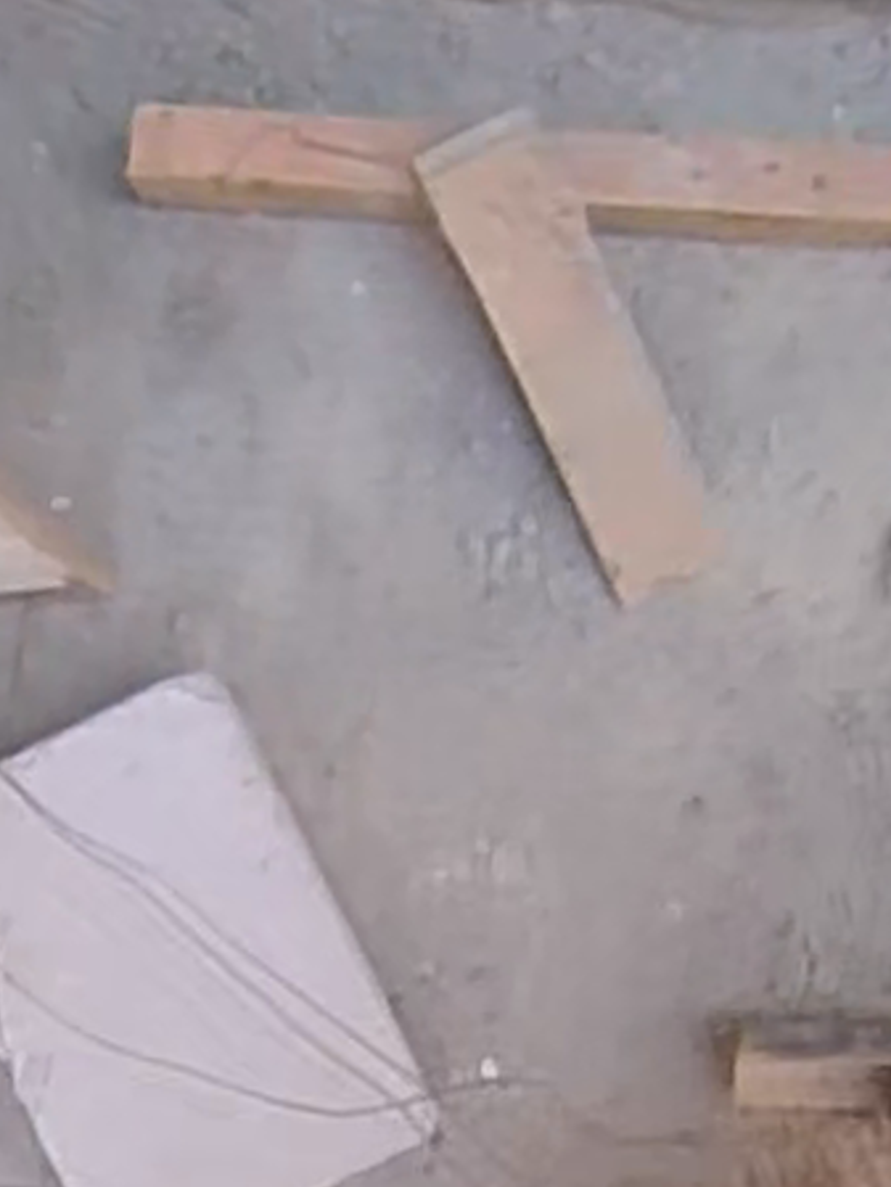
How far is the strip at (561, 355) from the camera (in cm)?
82.5
